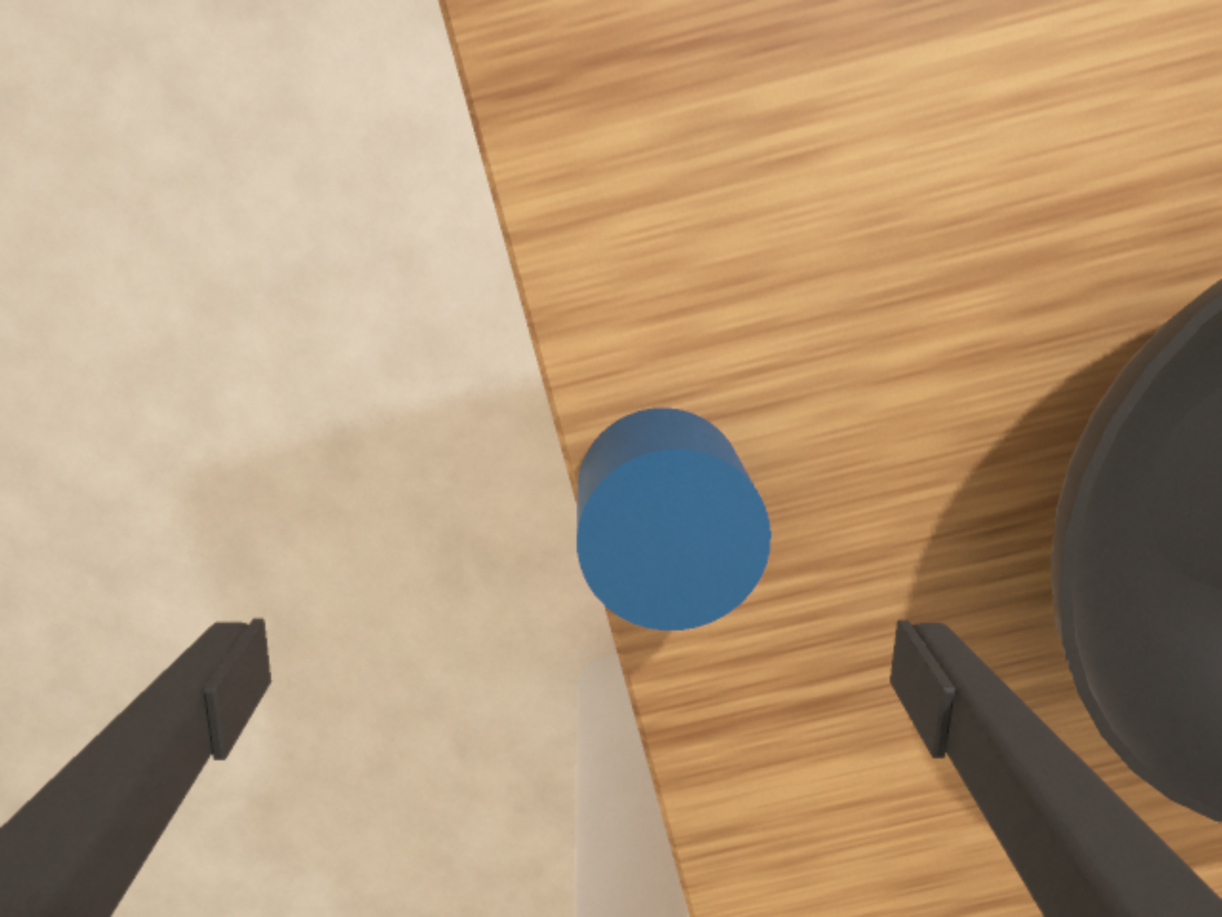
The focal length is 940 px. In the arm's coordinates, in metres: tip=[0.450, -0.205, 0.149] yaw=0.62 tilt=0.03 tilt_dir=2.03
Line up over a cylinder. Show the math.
Cylinder: pixel (669, 522)
Going straight down, the gripper lands at: (583, 410)
Offset right in the picture ≈ 0.021 m
Offset up in the picture ≈ -0.017 m
Picture right, in the arm's axes = (cos(yaw), sin(yaw)) = (cos(0.62), sin(0.62)) = (0.814, 0.581)
Picture up, in the arm's axes = (-sin(yaw), cos(yaw)) = (-0.581, 0.814)
Move = offset right · picture right + offset up · picture up = 0.021 · (0.814, 0.581) + (-0.017) · (-0.581, 0.814) = (0.027, -0.002) m
Goal = tip + move = (0.450, -0.205) + (0.027, -0.002) = (0.477, -0.207) m
Length of the move = √(0.027² + (-0.002)²) = 0.027 m
Lined up before the move (within 0.02 m)? 0.027 ≥ 0.02, so no
